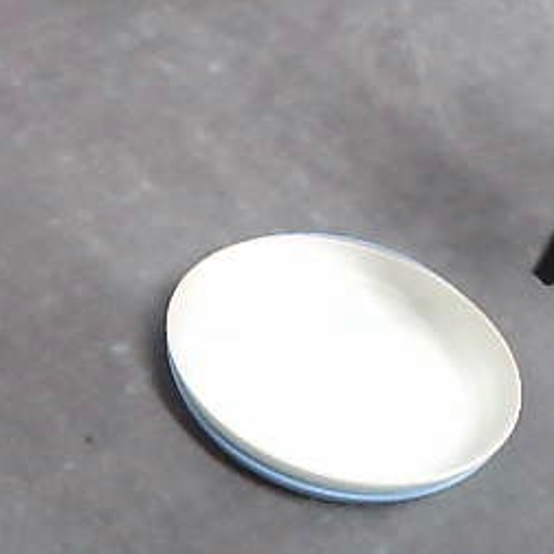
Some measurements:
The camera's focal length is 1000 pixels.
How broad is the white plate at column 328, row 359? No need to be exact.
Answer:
approximately 8 inches
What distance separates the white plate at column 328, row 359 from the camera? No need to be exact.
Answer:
approximately 23 inches
